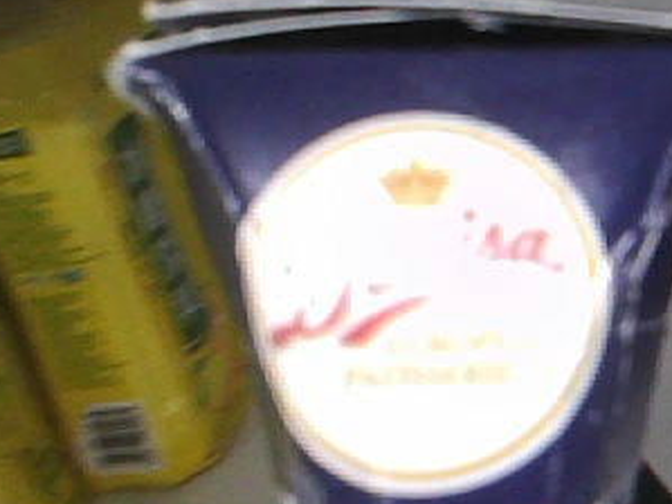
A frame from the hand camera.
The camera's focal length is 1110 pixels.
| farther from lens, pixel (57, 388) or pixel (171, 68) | Pixel (57, 388) |
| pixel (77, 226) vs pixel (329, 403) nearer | Pixel (329, 403) |
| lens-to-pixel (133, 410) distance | 42 cm |
